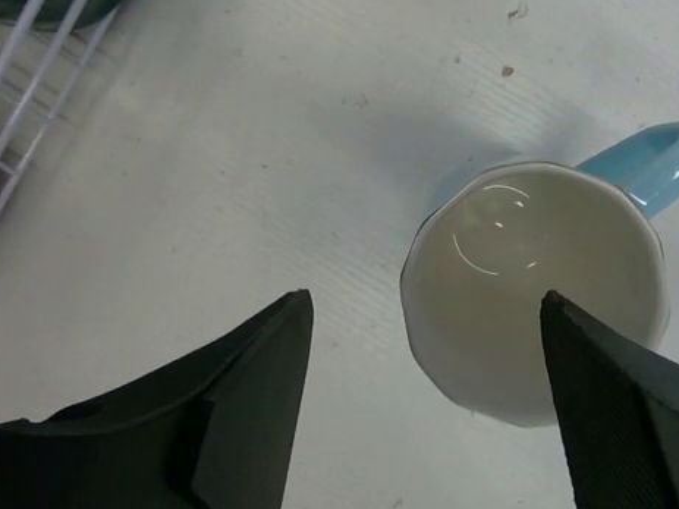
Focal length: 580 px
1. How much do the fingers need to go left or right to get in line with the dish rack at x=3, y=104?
left: 8 inches
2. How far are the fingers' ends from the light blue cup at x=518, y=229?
2 inches
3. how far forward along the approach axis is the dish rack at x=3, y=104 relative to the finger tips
5 inches
